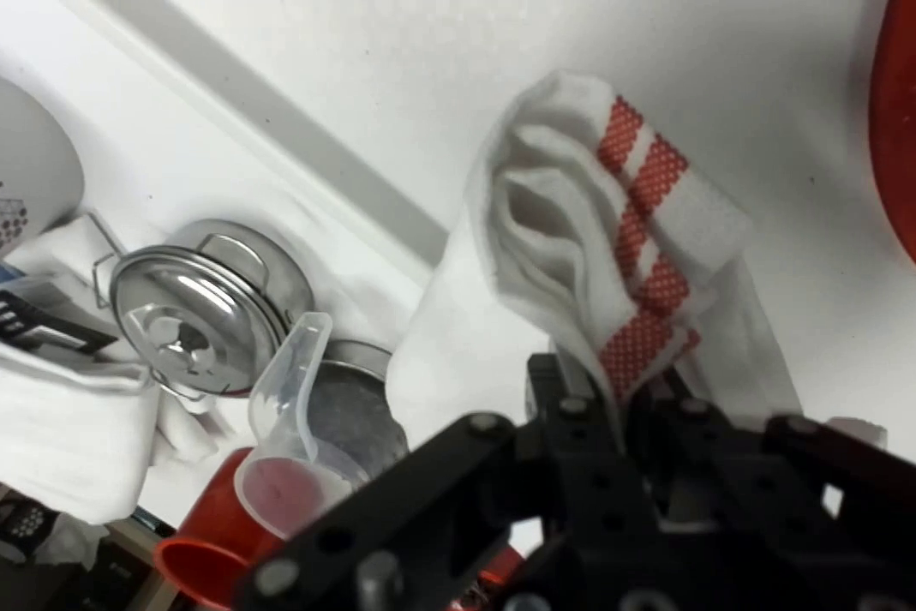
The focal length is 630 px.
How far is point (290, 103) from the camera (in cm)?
27.5
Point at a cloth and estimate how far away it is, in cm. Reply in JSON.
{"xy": [593, 264], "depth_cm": 14.6}
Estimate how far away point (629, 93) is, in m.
0.240
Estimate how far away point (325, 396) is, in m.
0.334
